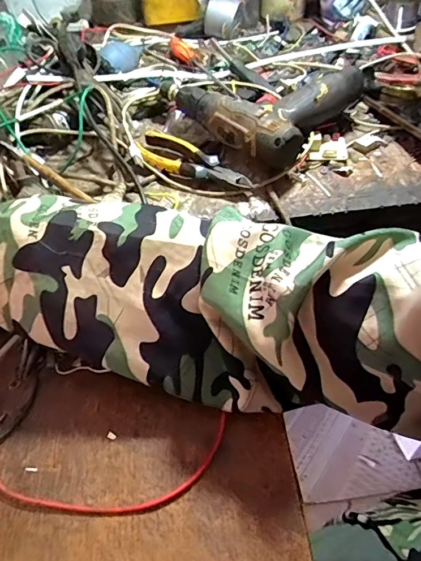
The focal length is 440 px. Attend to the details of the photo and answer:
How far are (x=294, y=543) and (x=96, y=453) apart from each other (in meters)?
0.16

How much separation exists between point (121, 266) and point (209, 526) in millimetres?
202

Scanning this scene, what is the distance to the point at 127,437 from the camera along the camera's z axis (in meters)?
0.36

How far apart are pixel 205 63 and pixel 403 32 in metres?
0.33

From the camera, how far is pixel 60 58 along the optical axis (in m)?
0.60

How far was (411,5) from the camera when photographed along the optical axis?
71.4 centimetres

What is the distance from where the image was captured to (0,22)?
689 millimetres

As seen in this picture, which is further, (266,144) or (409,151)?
(409,151)

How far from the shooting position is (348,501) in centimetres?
106.4

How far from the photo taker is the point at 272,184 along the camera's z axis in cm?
50.9

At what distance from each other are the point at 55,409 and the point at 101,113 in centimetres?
36.9

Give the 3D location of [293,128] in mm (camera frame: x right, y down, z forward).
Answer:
(90, -163, 474)

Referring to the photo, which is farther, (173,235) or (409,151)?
(409,151)

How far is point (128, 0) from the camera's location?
2.504ft

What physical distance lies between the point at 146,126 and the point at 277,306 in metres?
0.41

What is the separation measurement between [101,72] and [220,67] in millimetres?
197

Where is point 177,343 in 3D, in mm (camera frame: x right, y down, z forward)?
(-26, 50, 350)

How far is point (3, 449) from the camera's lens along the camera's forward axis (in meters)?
0.35

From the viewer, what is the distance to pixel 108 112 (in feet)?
1.81

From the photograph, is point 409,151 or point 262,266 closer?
point 262,266

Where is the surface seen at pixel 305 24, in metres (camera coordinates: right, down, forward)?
(0.174, -0.471, 0.811)

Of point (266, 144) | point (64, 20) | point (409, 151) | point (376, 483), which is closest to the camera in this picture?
point (266, 144)

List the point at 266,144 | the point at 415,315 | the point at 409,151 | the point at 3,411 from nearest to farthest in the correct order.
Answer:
the point at 415,315, the point at 3,411, the point at 266,144, the point at 409,151
